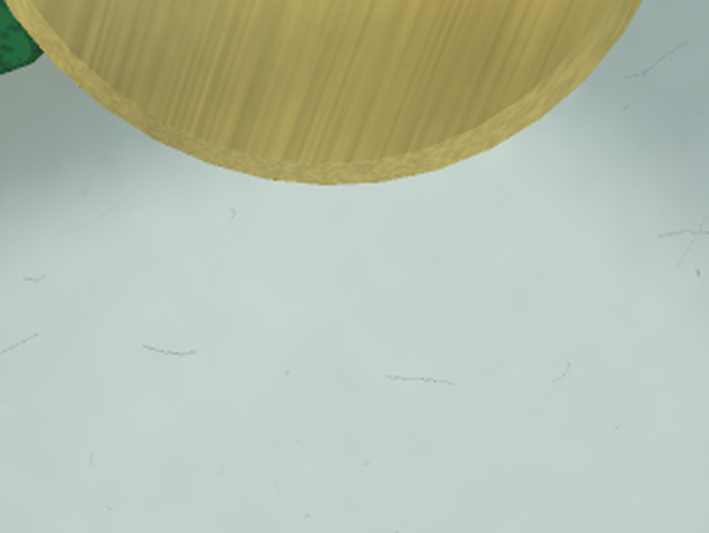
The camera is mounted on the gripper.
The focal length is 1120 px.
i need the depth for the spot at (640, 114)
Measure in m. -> 0.228
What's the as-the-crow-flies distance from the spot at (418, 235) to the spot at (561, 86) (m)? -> 0.142
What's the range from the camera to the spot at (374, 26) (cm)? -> 10.1
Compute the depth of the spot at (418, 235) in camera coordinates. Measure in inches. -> 9.7
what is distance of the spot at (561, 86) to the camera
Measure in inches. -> 4.1
